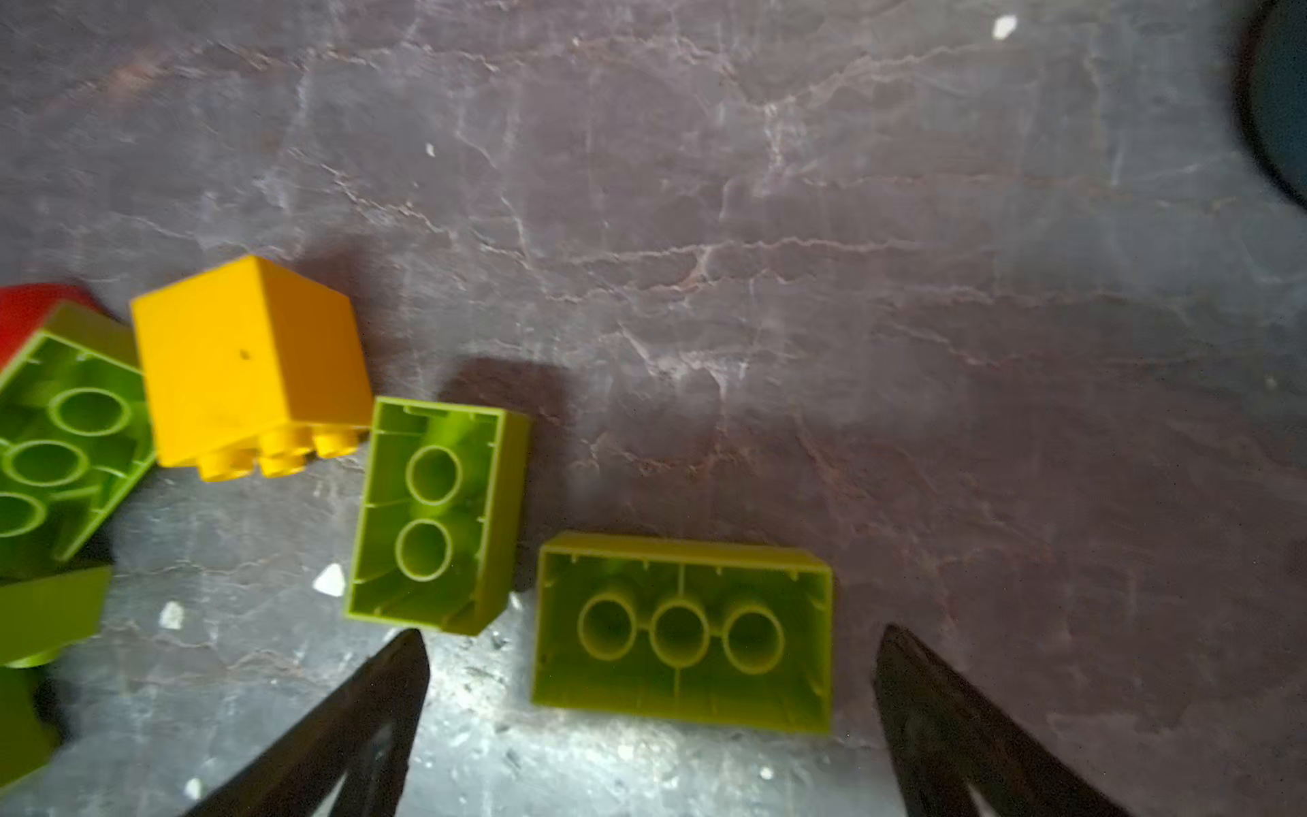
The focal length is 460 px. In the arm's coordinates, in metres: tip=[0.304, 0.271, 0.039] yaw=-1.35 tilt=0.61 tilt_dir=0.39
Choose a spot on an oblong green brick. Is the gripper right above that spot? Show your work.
Oblong green brick: pixel (683, 637)
Where the gripper would land: (643, 647)
Offset right in the picture ≈ 0.008 m
Offset up in the picture ≈ 0.000 m
Picture right, in the arm's axes = (cos(yaw), sin(yaw)) = (cos(-1.35), sin(-1.35)) = (0.219, -0.976)
Picture up, in the arm's axes = (-sin(yaw), cos(yaw)) = (0.976, 0.219)
Move = offset right * picture right + offset up * picture up = 0.008 * (0.219, -0.976) + 0.000 * (0.976, 0.219) = (0.002, -0.008) m
New position = tip + move = (0.304, 0.271) + (0.002, -0.008) = (0.306, 0.263) m
Length of the move = sqrt(0.002^2 + (-0.008)^2) = 0.008 m
Lined up (within 0.02 m)? 0.008 < 0.02, so yes
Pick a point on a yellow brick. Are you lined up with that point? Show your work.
Yellow brick: pixel (247, 361)
Where the gripper would land: (643, 647)
Offset right in the picture ≈ -0.089 m
Offset up in the picture ≈ 0.059 m
Picture right, in the arm's axes = (cos(yaw), sin(yaw)) = (cos(-1.35), sin(-1.35)) = (0.219, -0.976)
Picture up, in the arm's axes = (-sin(yaw), cos(yaw)) = (0.976, 0.219)
Move = offset right * picture right + offset up * picture up = -0.089 * (0.219, -0.976) + 0.059 * (0.976, 0.219) = (0.038, 0.100) m
New position = tip + move = (0.304, 0.271) + (0.038, 0.100) = (0.342, 0.371) m
Length of the move = sqrt(0.038^2 + 0.100^2) = 0.107 m
Lined up (within 0.02 m)? 0.107 >= 0.02, so no
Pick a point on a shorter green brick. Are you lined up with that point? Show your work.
Shorter green brick: pixel (438, 513)
Where the gripper would land: (643, 647)
Offset right in the picture ≈ -0.054 m
Offset up in the picture ≈ 0.026 m
Picture right, in the arm's axes = (cos(yaw), sin(yaw)) = (cos(-1.35), sin(-1.35)) = (0.219, -0.976)
Picture up, in the arm's axes = (-sin(yaw), cos(yaw)) = (0.976, 0.219)
Move = offset right * picture right + offset up * picture up = -0.054 * (0.219, -0.976) + 0.026 * (0.976, 0.219) = (0.014, 0.058) m
New position = tip + move = (0.304, 0.271) + (0.014, 0.058) = (0.318, 0.329) m
Length of the move = sqrt(0.014^2 + 0.058^2) = 0.060 m
Lined up (within 0.02 m)? 0.060 >= 0.02, so no
